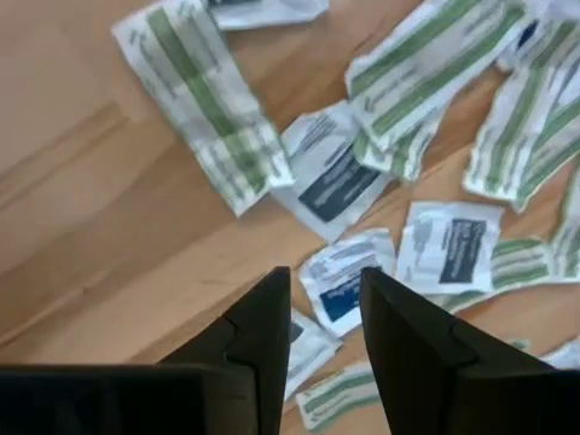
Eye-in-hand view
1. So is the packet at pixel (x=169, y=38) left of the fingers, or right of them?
left
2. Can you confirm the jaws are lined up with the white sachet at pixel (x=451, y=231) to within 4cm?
no
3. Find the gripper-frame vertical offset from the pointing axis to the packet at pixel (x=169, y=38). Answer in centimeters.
up by 7.0cm
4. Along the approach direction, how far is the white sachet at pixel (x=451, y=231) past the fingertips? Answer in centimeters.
roughly 9.0cm
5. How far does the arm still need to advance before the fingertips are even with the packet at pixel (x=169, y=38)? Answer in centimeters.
roughly 5.9cm
